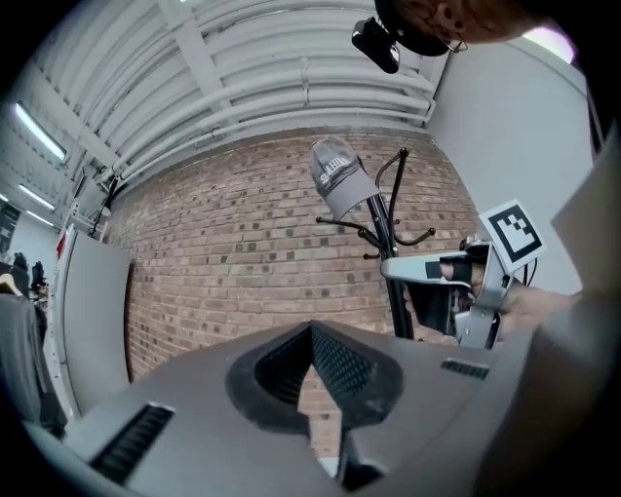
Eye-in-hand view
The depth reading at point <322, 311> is 632 mm.
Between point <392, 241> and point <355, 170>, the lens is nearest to point <355, 170>.
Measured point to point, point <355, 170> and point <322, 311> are 568 mm apart.
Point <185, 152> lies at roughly 1131 mm from the camera.
